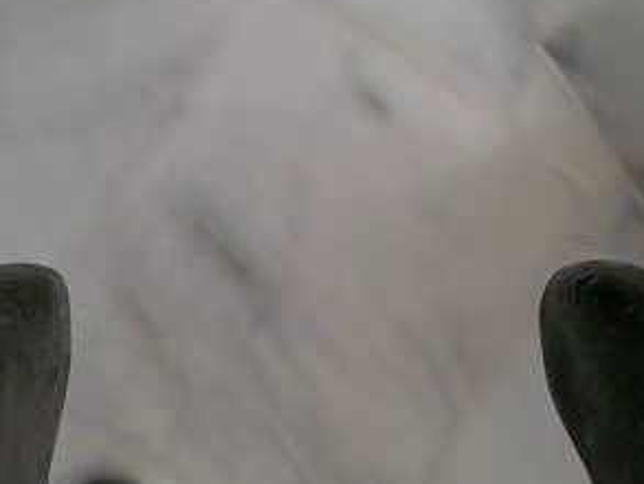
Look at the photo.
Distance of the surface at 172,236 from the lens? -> 67.5 centimeters
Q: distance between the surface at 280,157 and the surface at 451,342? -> 19.3 centimeters
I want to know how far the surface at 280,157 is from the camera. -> 70.3 centimeters
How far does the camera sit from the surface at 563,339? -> 10.0 centimeters
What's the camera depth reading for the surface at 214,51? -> 70.6 centimeters
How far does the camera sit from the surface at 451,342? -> 70.7 centimeters
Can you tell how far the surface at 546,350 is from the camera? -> 10.8 centimeters
